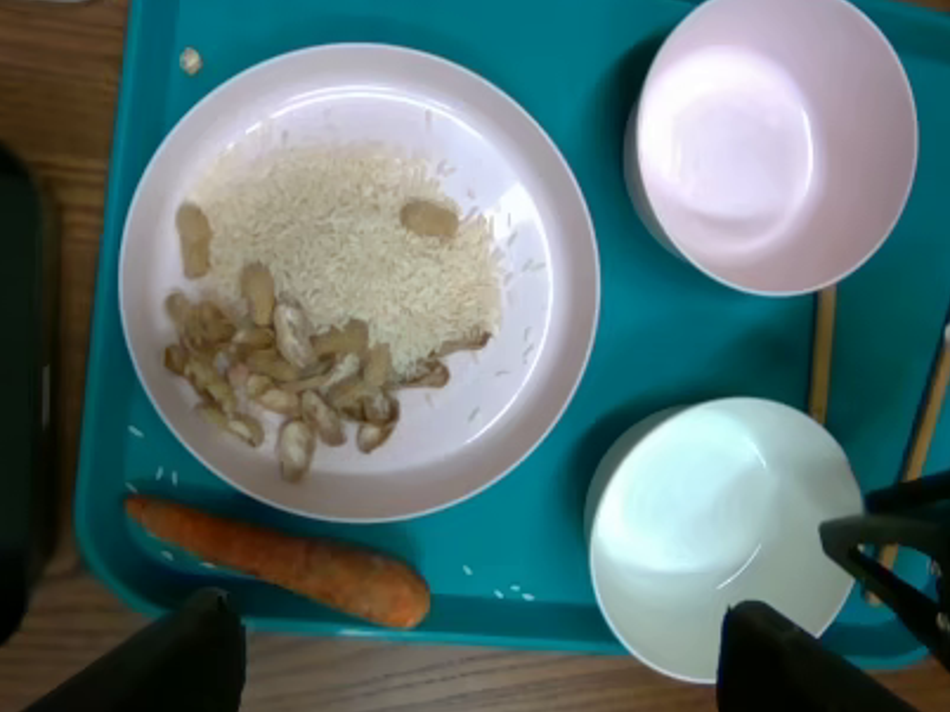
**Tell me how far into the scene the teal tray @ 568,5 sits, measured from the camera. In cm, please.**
32.2 centimetres

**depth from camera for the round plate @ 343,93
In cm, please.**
30.1 centimetres

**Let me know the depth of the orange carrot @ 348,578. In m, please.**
0.303 metres

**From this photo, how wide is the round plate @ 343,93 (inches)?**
7.3 inches

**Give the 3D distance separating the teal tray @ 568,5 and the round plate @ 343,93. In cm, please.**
10.3 centimetres

